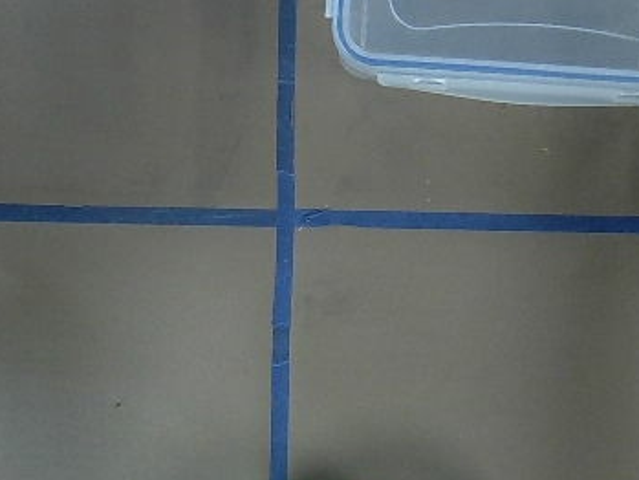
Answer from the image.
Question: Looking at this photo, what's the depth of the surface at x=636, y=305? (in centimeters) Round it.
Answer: It's roughly 50 cm from the lens.

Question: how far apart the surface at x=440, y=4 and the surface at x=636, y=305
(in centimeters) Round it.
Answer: About 21 cm apart.

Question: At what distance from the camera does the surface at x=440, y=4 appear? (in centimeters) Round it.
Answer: The depth is 43 cm.

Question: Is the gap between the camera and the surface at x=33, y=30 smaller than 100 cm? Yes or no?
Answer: Yes

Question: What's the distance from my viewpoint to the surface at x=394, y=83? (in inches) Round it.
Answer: Maybe 17 in.

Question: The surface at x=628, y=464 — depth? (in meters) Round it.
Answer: The depth is 0.50 m.

